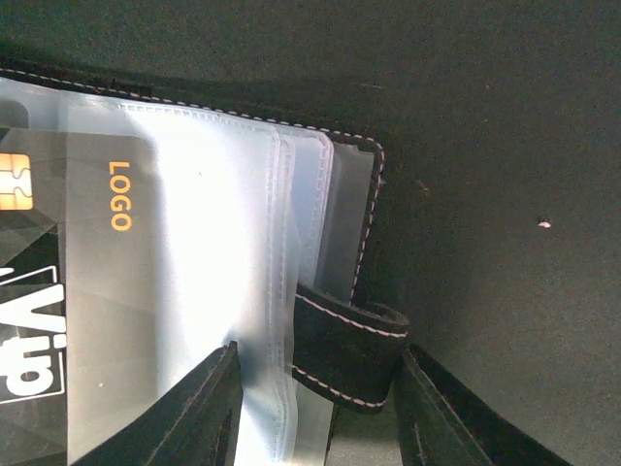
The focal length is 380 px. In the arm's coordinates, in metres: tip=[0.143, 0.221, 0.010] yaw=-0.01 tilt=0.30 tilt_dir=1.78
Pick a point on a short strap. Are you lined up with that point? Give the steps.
Short strap: pixel (350, 347)
Where the gripper would land: (317, 366)
Gap right in the picture ≈ 0.008 m
Gap up in the picture ≈ 0.012 m
Picture right, in the arm's axes = (cos(yaw), sin(yaw)) = (cos(-0.01), sin(-0.01)) = (1.000, -0.010)
Picture up, in the arm's axes = (-sin(yaw), cos(yaw)) = (0.010, 1.000)
Move = gap right × picture right + gap up × picture up = 0.008 × (1.000, -0.010) + 0.012 × (0.010, 1.000) = (0.008, 0.012) m
Goal = tip + move = (0.143, 0.221) + (0.008, 0.012) = (0.151, 0.233) m
Length of the move = √(0.008² + 0.012²) = 0.014 m
Lined up (within 0.02 m)? 0.014 < 0.02, so yes
